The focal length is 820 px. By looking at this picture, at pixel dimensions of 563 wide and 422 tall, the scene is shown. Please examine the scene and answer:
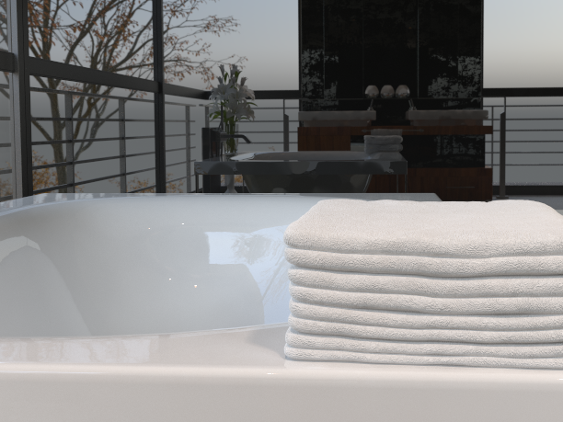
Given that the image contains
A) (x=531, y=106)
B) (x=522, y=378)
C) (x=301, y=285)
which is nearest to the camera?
(x=522, y=378)

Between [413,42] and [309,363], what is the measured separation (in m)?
3.17

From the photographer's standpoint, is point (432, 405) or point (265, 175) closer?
point (432, 405)

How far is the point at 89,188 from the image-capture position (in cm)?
400

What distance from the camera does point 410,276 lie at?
767 millimetres

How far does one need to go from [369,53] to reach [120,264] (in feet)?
5.95

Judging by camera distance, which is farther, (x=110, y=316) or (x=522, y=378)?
(x=110, y=316)

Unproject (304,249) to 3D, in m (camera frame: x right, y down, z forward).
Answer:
(0.02, 0.04, 0.78)

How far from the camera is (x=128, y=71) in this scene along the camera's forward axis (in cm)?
392

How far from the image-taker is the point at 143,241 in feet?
8.29

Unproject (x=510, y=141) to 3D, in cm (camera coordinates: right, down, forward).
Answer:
(106, -32, 375)

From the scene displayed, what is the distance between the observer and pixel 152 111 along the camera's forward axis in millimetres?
3926

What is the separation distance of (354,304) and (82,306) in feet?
5.51

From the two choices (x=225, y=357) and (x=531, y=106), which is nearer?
(x=225, y=357)

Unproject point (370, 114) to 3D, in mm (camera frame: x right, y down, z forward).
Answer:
(418, -454, 3809)

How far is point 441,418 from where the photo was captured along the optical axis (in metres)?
0.75

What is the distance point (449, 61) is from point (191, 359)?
3.18m

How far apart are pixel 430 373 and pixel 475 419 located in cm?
6

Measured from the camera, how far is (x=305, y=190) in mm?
3882

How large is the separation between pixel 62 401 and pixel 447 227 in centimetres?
41

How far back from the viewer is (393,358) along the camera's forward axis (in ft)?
2.53

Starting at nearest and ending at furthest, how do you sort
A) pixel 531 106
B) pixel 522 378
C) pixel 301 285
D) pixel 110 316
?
pixel 522 378 < pixel 301 285 < pixel 110 316 < pixel 531 106

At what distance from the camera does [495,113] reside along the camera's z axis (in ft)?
12.3
